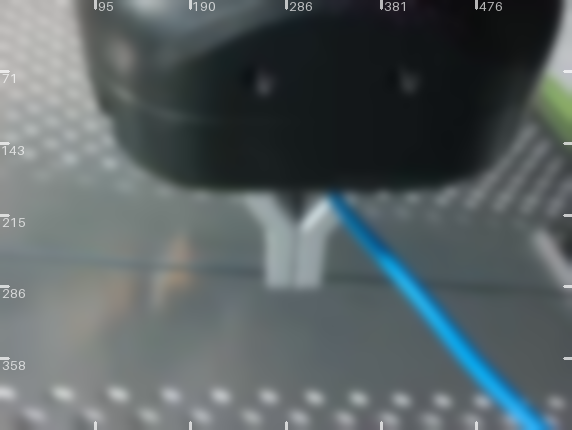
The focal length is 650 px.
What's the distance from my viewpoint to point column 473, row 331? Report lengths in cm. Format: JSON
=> {"result_cm": 32.7}
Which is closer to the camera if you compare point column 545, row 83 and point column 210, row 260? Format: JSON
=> {"result": "point column 210, row 260"}
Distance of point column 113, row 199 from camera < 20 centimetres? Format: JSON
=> {"result": false}
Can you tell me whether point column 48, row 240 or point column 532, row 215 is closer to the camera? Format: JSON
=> {"result": "point column 48, row 240"}
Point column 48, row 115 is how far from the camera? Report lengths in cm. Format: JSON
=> {"result_cm": 35.5}
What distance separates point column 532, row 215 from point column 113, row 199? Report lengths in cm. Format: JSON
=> {"result_cm": 26.1}
